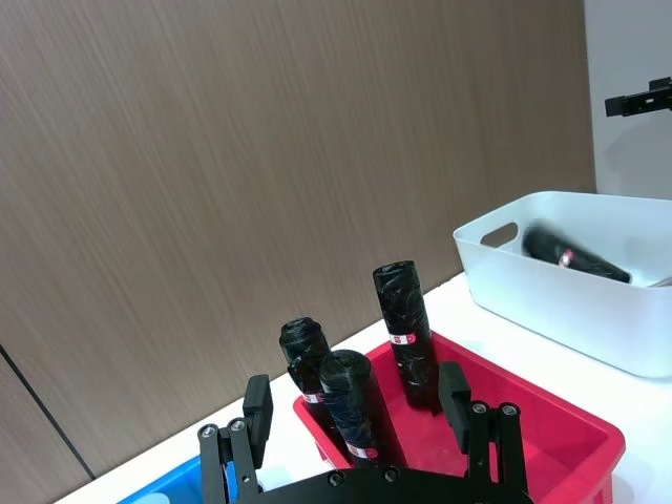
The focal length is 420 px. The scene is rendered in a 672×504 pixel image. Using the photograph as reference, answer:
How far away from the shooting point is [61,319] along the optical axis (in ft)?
1.54

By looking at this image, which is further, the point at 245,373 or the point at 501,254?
the point at 245,373

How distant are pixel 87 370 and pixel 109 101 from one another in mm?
313

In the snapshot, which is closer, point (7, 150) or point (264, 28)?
point (7, 150)

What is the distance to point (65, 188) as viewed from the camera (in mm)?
448

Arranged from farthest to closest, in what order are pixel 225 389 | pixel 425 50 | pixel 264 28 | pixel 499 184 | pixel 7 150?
pixel 499 184 > pixel 425 50 > pixel 225 389 > pixel 264 28 > pixel 7 150

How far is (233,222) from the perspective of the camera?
1.758 feet

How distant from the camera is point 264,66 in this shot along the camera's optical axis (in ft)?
1.70

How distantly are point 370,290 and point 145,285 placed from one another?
0.32 metres

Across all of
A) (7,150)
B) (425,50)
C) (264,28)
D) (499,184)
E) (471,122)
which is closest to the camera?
(7,150)

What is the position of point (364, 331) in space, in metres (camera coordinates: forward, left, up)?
(0.653, -0.043, -0.134)

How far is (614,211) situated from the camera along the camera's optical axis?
0.56 meters

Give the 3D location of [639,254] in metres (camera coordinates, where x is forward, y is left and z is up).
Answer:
(0.545, -0.402, -0.012)

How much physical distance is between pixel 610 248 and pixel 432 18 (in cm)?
42.0

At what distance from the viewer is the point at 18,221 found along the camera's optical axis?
435 mm

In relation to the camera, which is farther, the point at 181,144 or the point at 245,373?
the point at 245,373

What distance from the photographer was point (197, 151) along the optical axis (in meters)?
0.50

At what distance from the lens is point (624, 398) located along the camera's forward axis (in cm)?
39.6

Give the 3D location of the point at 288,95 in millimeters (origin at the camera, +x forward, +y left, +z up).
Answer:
(537, 64, 196)

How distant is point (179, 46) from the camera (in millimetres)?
472

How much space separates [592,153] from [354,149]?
542 millimetres

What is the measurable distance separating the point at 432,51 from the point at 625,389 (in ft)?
1.65

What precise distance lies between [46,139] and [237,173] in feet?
0.67
